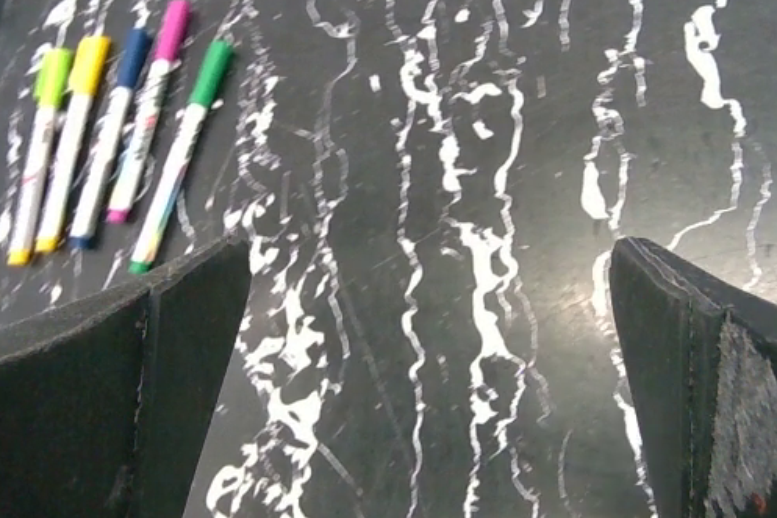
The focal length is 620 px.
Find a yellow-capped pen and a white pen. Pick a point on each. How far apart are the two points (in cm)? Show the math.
Yellow-capped pen: pixel (91, 55), depth: about 39.5 cm
White pen: pixel (49, 86), depth: about 39.7 cm
Offset across the image: about 3.5 cm
Depth offset = 39.7 - 39.5 = 0.2 cm
Distance = sqrt(offset across the image^2 + depth offset^2) = sqrt(3.5^2 + 0.2^2) = 3.5 cm
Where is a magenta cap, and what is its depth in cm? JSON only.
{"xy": [174, 24], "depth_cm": 38.0}
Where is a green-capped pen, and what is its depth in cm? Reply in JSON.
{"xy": [219, 52], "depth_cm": 36.3}
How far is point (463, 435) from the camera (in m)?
0.27
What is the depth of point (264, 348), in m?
0.31
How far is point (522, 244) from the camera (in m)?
0.29
